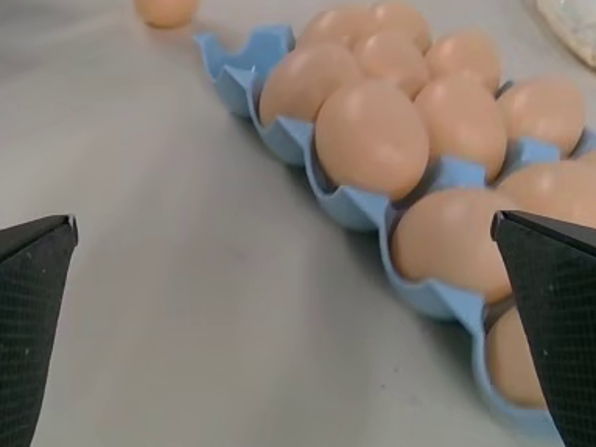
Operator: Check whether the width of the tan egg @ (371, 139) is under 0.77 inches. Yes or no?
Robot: No
